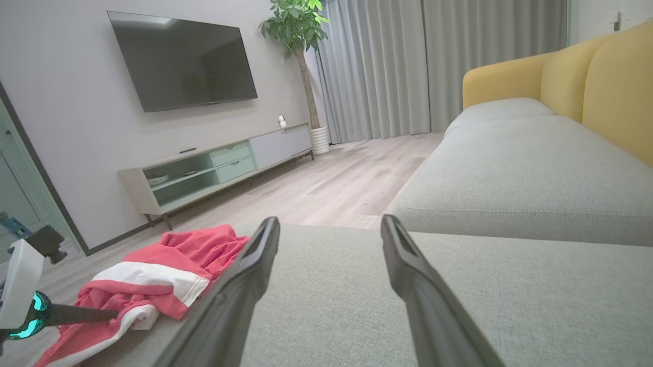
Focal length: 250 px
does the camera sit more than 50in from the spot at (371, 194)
Yes.
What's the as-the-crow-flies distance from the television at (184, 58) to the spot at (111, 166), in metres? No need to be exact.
1.11m.
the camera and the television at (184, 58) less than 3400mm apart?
Yes.
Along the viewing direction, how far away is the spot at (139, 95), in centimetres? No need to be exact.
189cm.
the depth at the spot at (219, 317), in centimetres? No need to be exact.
6cm.
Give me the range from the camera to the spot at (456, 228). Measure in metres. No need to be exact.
0.55m.
